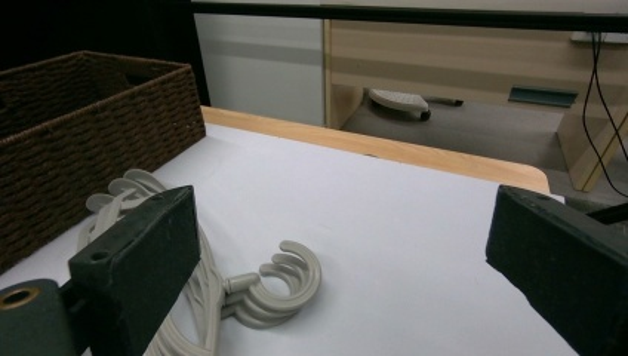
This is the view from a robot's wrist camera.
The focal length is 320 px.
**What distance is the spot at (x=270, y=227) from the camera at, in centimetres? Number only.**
36

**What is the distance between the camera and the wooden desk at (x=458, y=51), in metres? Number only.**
1.25

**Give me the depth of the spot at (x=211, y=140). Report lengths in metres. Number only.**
0.54

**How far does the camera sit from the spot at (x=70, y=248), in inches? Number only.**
14

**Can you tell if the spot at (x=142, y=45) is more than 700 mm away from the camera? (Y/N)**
Y.

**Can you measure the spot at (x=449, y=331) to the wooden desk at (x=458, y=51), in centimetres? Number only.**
125

